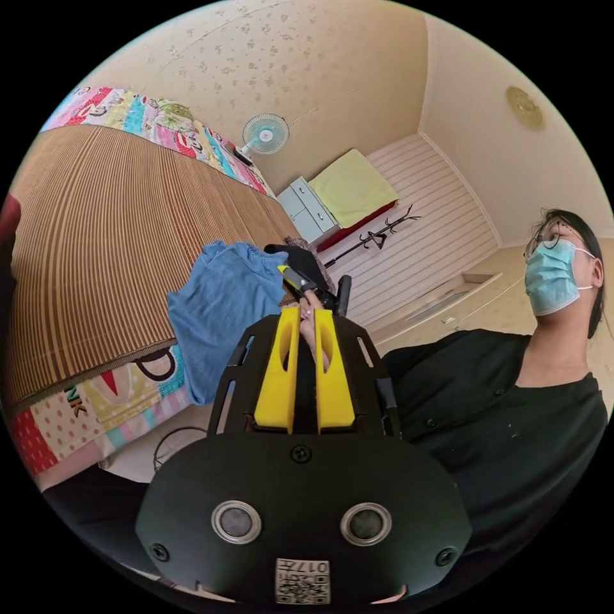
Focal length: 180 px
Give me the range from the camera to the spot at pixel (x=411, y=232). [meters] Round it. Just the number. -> 2.4
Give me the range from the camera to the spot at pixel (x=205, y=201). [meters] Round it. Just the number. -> 0.6
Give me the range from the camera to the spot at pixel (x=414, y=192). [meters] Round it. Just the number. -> 2.2
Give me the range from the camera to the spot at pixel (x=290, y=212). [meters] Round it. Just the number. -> 2.3
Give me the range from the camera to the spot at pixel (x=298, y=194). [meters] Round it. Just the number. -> 2.2
